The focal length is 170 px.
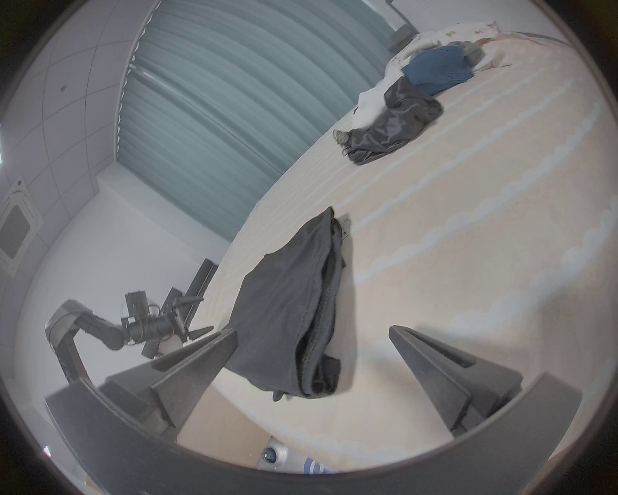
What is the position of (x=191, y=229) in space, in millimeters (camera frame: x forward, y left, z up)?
(2288, 1844, 289)

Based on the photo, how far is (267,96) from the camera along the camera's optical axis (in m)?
1.139

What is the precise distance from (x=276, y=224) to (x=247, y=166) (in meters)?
1.510

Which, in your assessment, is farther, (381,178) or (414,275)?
(381,178)

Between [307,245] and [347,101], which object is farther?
[347,101]

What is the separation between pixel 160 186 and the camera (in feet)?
6.383

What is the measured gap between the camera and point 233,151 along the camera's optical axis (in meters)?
1.549

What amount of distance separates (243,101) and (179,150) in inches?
40.89

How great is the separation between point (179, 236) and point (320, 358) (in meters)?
2.810

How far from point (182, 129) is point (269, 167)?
3.730ft

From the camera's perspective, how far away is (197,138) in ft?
4.675

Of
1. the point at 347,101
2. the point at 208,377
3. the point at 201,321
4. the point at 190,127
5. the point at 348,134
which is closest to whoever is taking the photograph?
the point at 208,377

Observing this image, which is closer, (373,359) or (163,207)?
(373,359)

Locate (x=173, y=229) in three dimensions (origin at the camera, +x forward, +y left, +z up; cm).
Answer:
(208.1, 203.6, 26.8)

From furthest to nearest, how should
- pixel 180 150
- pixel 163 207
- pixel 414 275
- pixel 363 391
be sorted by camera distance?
pixel 163 207 > pixel 180 150 > pixel 414 275 > pixel 363 391

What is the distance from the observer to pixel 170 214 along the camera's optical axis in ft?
6.908

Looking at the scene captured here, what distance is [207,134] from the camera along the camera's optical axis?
4.596ft

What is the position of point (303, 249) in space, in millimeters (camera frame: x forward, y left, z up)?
(236, 8, -2)

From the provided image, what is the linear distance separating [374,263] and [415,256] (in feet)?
0.140

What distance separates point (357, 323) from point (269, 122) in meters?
1.757

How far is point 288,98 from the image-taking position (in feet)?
3.757

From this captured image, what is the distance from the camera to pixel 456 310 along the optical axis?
0.083 metres

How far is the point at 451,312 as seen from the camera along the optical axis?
85 mm
